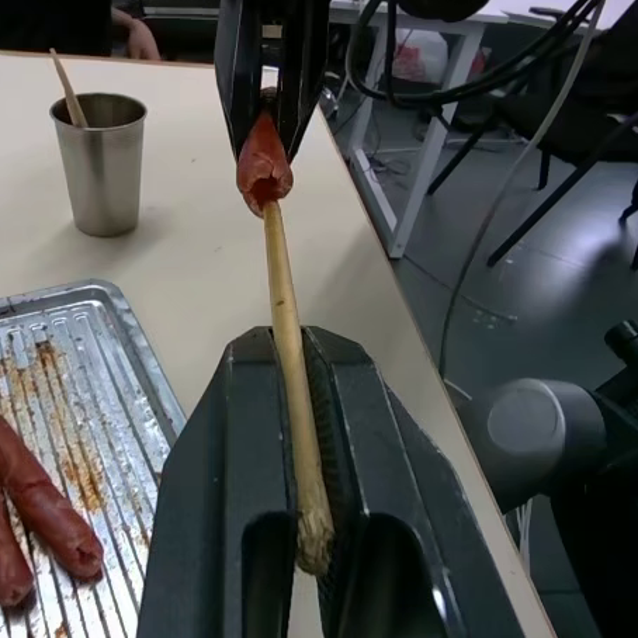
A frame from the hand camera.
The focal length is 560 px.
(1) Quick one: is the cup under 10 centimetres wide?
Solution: Yes
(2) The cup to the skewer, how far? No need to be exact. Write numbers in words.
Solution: Thirty-one centimetres
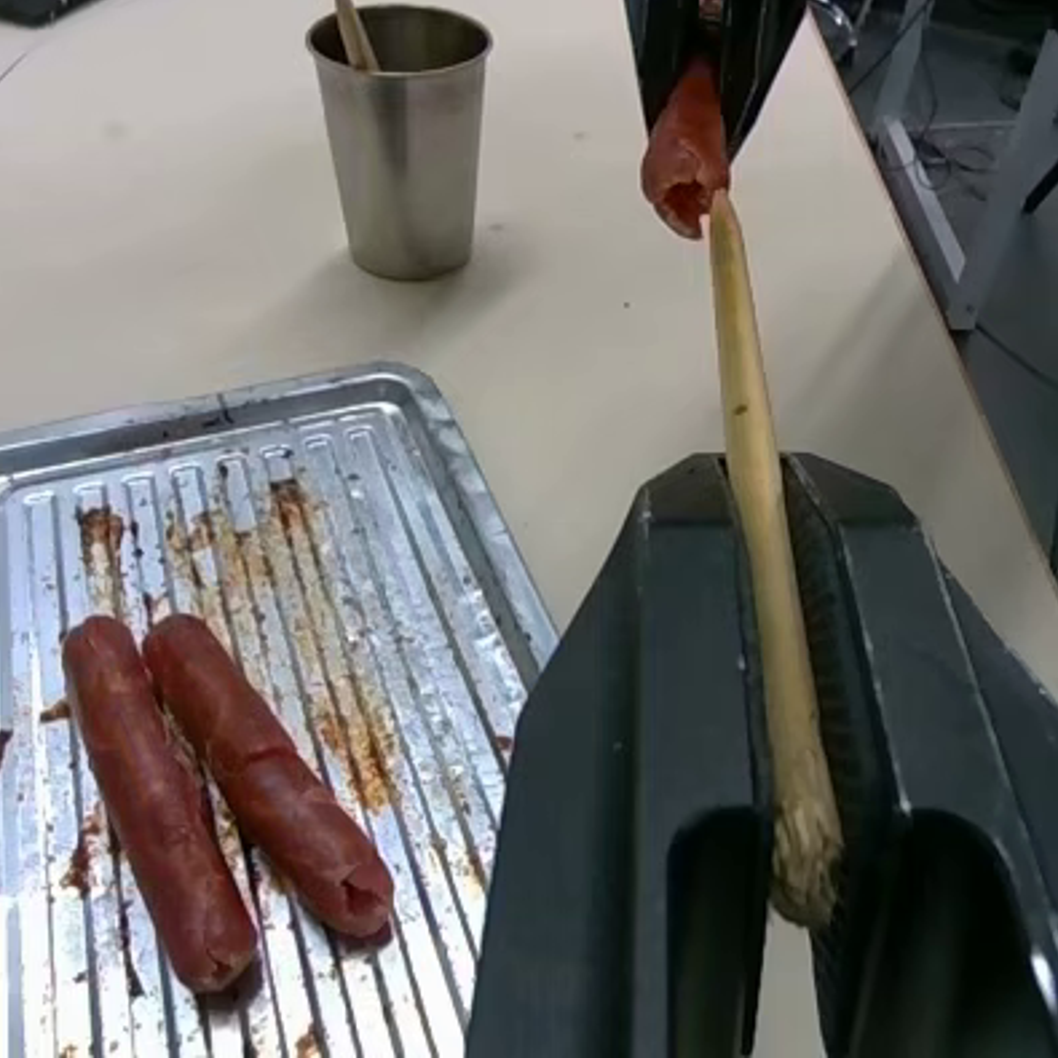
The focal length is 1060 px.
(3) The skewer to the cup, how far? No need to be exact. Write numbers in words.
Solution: Thirty centimetres
